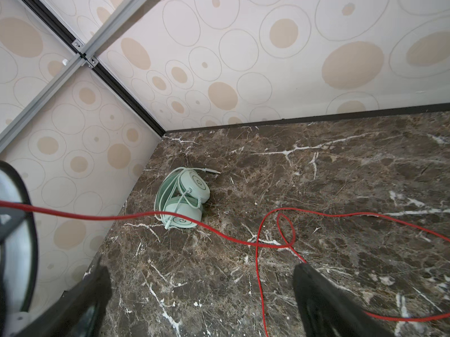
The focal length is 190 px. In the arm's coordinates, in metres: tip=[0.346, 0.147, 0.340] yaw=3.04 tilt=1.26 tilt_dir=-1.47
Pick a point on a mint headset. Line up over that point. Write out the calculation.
Mint headset: at (183, 181)
Going straight down, the gripper lands at: (311, 322)
Error right in the image ≈ -0.199 m
Error up in the image ≈ 0.281 m
Image right, in the arm's axes = (cos(yaw), sin(yaw)) = (cos(3.04), sin(3.04)) = (-0.995, 0.101)
Image up, in the arm's axes = (-sin(yaw), cos(yaw)) = (-0.101, -0.995)
Move = error right · image right + error up · image up = -0.199 · (-0.995, 0.101) + 0.281 · (-0.101, -0.995) = (0.170, -0.300) m
Goal = tip + move = (0.346, 0.147) + (0.170, -0.300) = (0.516, -0.153) m
Length of the move = √(0.170² + (-0.300)²) = 0.345 m
Lined up before moving (within 0.02 m)? 0.345 ≥ 0.02, so no
